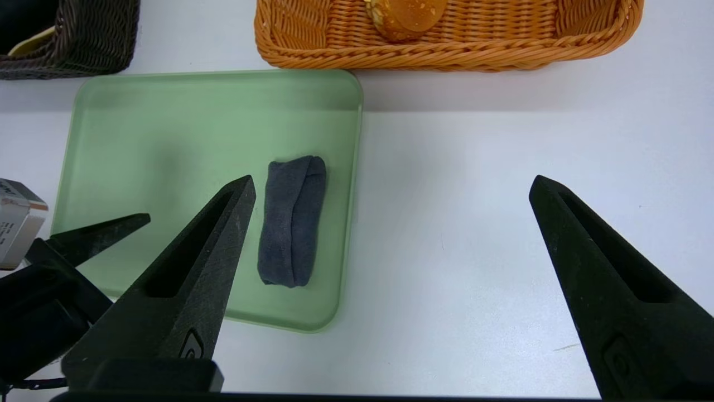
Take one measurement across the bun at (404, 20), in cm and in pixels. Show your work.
Physical size: about 5.9 cm
Edges: (372, 20), (438, 20)
Size in pixels = 438 - 372 = 66 px
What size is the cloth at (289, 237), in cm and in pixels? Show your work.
Physical size: about 11.8 cm
Edges: (283, 285), (299, 158)
Size in pixels = sqrt((299 - 283)^2 + (285 - 158)^2) = 128 px
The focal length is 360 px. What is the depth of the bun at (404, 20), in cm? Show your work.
Depth = focal length * physical size / size in pixels = 360 * 5.9 / 66 = 32.2 cm
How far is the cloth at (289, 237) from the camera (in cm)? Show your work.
Depth = focal length * physical size / size in pixels = 360 * 11.8 / 128 = 33.2 cm
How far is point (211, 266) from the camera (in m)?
0.09
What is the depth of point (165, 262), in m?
0.08
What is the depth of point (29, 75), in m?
0.48
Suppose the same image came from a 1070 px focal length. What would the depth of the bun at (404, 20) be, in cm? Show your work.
Depth = focal length * physical size / size in pixels = 1070 * 5.9 / 66 = 95.7 cm
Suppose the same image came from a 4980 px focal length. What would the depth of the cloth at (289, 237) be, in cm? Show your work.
Depth = focal length * physical size / size in pixels = 4980 * 11.8 / 128 = 459.1 cm
